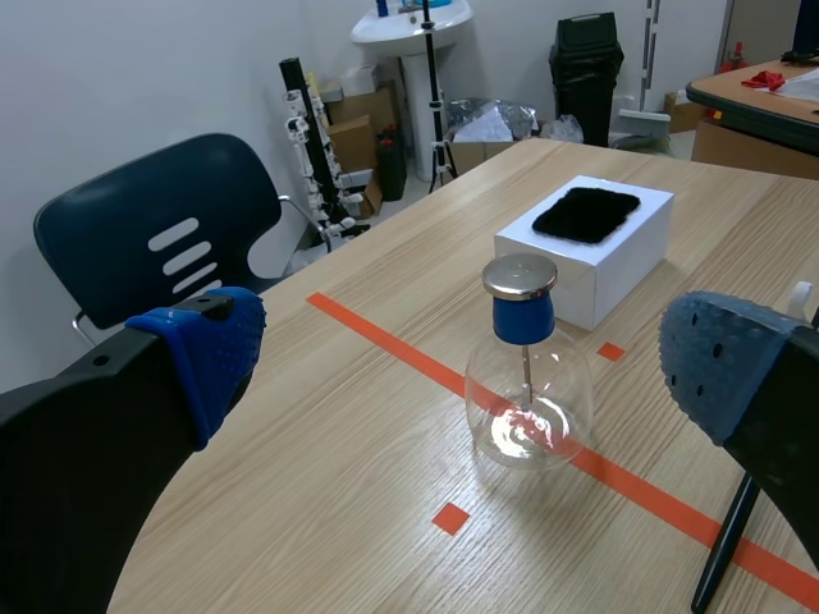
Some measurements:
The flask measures 8.2 cm across.
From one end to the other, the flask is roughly 15.6 cm.
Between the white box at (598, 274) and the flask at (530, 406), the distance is 17.4 cm.
